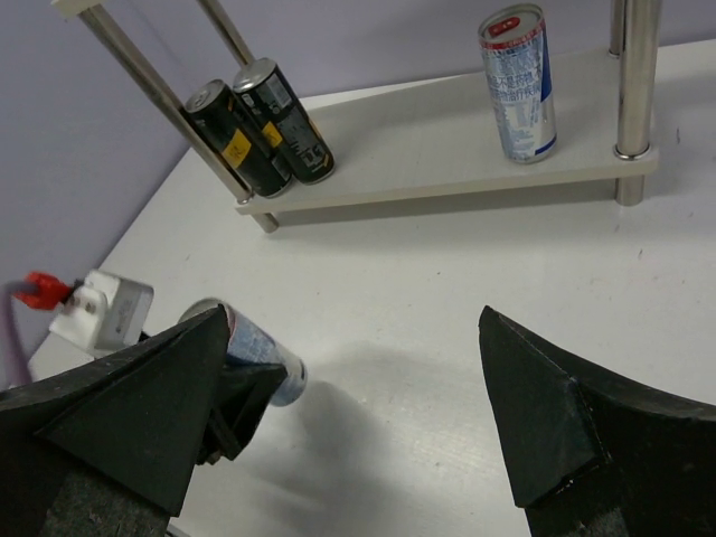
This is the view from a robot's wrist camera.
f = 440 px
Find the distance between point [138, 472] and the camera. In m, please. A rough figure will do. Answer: 0.09 m
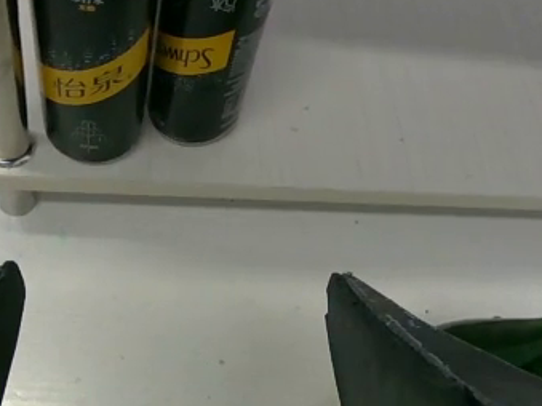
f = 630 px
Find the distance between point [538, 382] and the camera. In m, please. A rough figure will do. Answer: 0.09 m
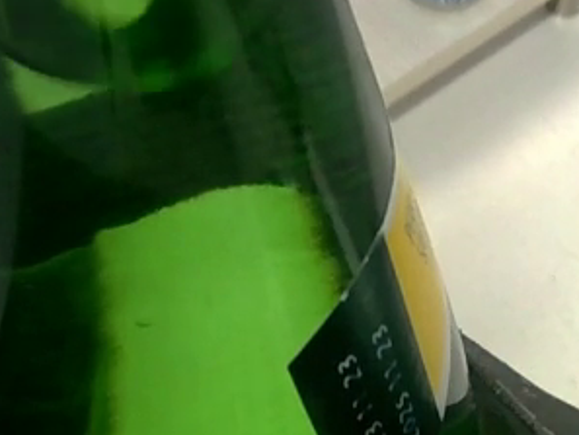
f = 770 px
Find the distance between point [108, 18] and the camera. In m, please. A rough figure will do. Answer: 0.07 m
